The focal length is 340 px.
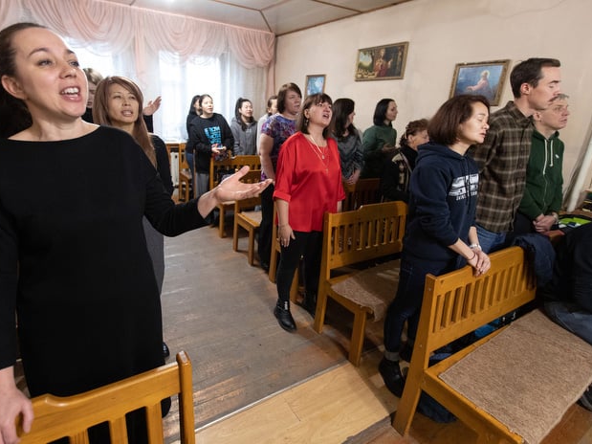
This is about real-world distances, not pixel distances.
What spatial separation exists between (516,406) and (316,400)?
831 mm

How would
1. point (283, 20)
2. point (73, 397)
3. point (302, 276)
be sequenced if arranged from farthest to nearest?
point (283, 20)
point (302, 276)
point (73, 397)

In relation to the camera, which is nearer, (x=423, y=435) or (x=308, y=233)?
(x=423, y=435)

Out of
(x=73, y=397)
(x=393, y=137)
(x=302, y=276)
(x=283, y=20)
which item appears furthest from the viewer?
(x=283, y=20)

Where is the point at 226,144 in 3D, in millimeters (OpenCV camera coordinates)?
(-780, -866, 3799)

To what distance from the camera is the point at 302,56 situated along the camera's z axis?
5190mm

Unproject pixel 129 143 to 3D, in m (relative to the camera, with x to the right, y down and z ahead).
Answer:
(-0.42, -0.20, 0.85)

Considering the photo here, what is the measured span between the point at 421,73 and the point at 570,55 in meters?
1.25

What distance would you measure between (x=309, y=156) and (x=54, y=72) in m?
1.30

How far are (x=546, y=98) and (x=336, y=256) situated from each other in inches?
50.2

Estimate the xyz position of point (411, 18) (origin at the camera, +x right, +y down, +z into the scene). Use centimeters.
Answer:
(119, -209, 358)

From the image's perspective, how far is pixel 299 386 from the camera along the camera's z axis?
5.65 feet

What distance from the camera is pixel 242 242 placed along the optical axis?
348 centimetres

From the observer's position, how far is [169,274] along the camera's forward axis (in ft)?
8.92

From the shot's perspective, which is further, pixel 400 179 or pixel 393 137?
pixel 393 137

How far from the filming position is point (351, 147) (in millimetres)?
2652

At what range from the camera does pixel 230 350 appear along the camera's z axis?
1933 mm

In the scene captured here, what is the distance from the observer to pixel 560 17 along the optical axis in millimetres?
2613

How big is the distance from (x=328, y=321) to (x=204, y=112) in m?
2.64

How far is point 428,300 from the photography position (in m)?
1.28

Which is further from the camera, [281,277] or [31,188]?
[281,277]

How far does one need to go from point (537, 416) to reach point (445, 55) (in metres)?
3.20

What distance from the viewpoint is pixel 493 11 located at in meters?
2.97
